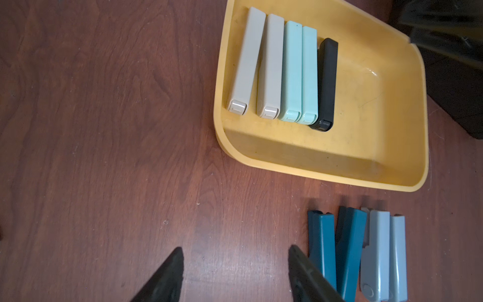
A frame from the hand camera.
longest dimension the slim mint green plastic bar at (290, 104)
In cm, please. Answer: The true length of the slim mint green plastic bar at (290, 104), not its pixel size, is 14.6cm.
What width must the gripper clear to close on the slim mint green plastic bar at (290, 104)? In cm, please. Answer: For the slim mint green plastic bar at (290, 104), the width is 3.0cm.
